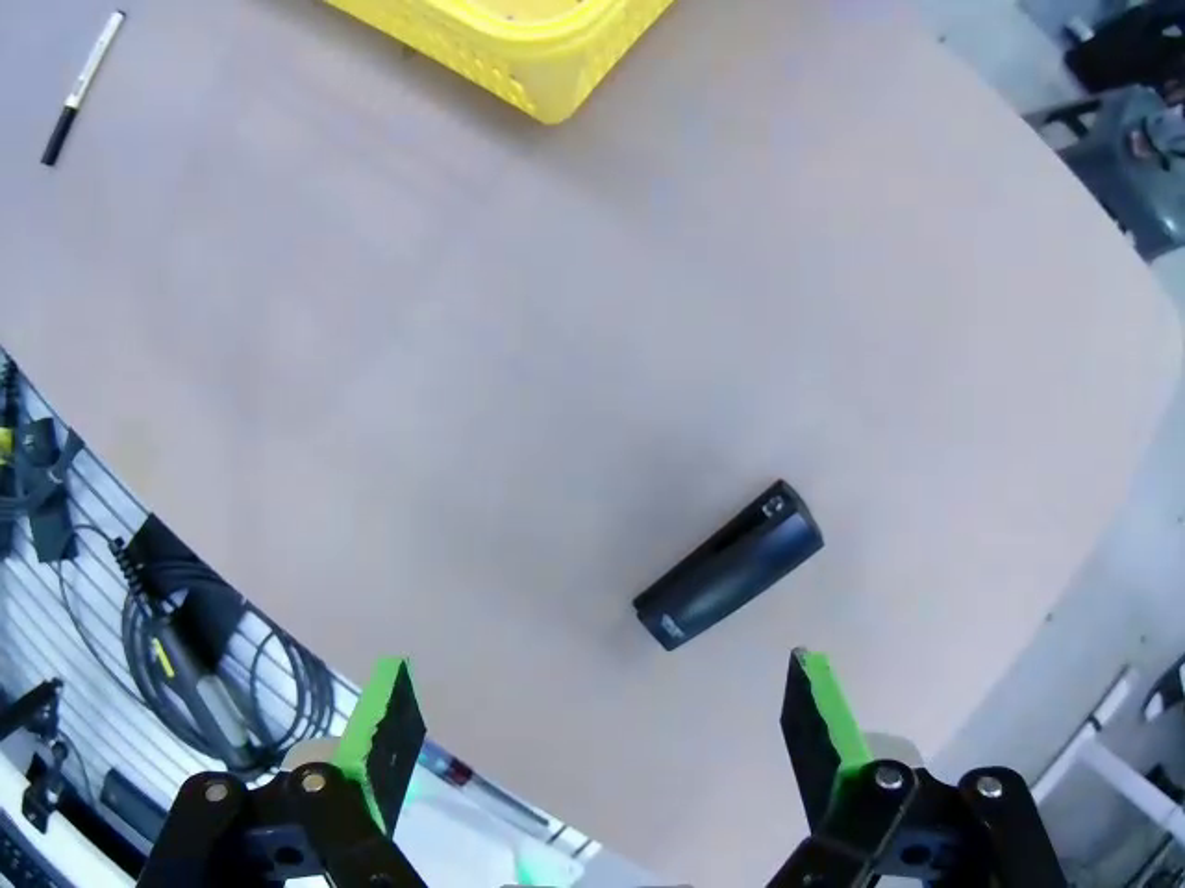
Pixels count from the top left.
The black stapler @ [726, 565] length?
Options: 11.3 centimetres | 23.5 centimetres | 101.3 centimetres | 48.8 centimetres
11.3 centimetres

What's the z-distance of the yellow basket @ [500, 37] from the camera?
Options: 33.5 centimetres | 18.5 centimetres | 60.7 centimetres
18.5 centimetres

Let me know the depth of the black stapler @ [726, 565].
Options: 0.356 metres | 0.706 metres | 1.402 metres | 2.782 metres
0.356 metres

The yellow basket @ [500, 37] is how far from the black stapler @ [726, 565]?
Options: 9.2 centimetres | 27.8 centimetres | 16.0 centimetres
27.8 centimetres

